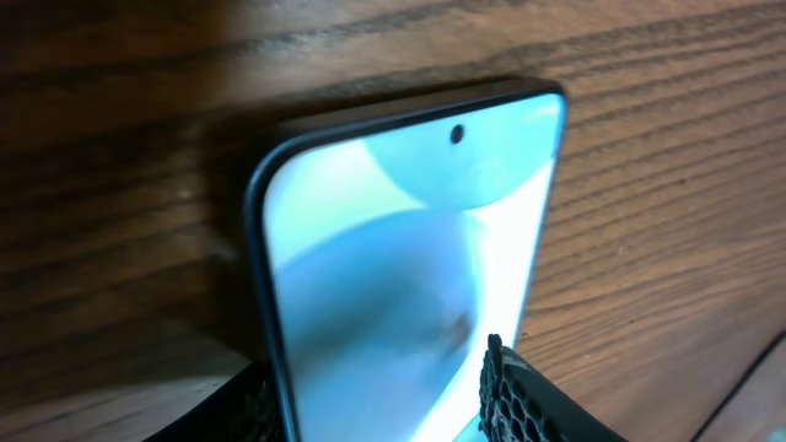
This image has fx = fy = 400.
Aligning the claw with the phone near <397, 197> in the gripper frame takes 0.2 cm right and 4.3 cm up.
